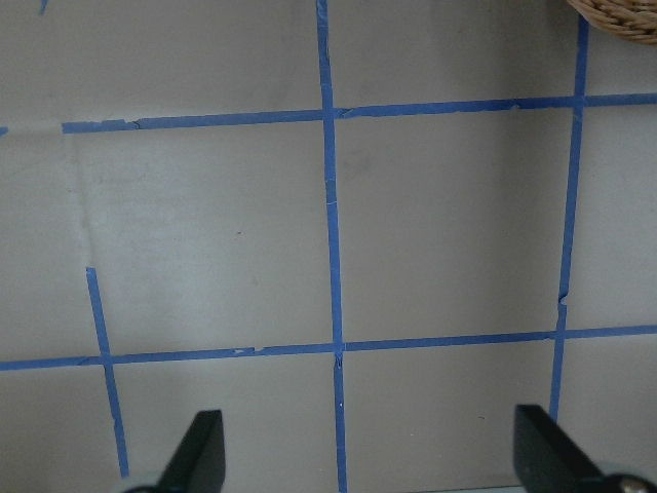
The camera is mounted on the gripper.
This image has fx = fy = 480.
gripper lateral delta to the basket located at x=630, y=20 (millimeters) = right by 216
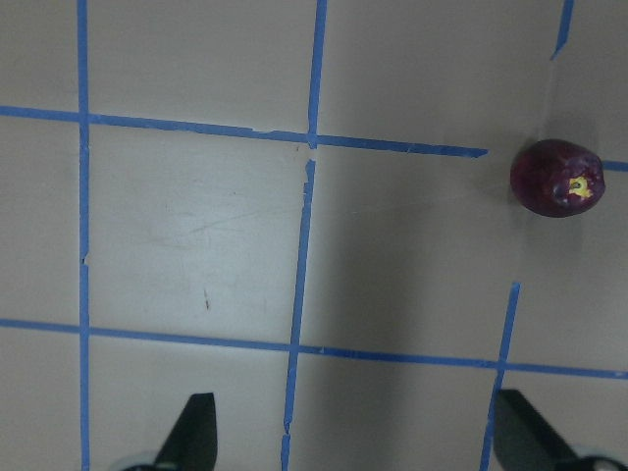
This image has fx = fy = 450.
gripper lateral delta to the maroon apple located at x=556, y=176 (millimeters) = right by 203
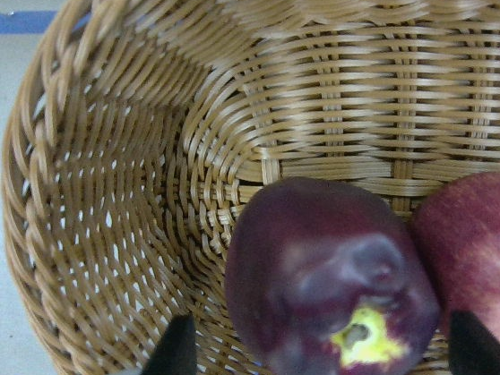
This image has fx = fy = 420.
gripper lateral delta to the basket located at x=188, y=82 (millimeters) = left by 56
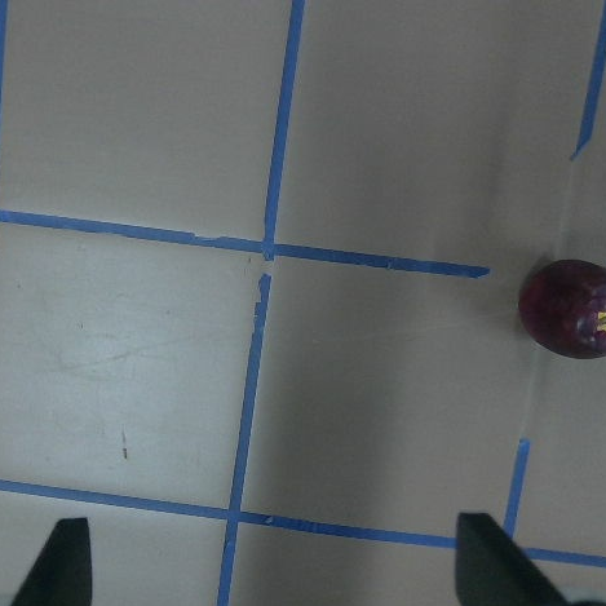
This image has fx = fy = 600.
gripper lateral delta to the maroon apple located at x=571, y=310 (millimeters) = right by 237
